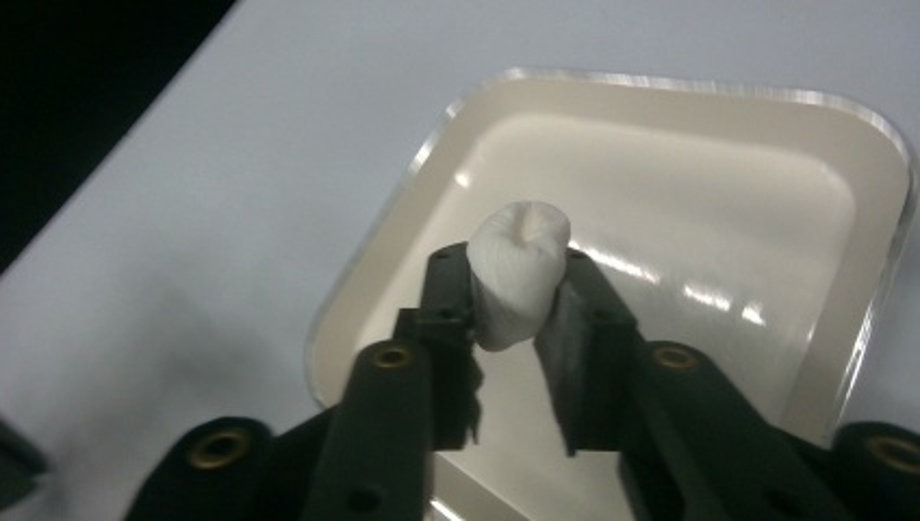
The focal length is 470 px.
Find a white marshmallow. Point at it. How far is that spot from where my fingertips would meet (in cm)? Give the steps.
Where the fingertips would meet: at (496, 287), depth: about 11.2 cm
White marshmallow: at (515, 248), depth: about 9.1 cm
Forward = object depth - fingertip depth = 9.1 - 11.2 = -2.1 cm
Right of the fingertips: about 0.2 cm
Down from the fingertips: about -0.9 cm
Distance = sqrt(forward^2 + right^2 + down^2) = sqrt((-2.1)^2 + 0.2^2 + (-0.9)^2) = 2.3 cm
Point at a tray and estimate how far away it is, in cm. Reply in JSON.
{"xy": [732, 189], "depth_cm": 14.9}
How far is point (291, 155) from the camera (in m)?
0.27
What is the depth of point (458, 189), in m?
0.20
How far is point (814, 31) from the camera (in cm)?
16.3
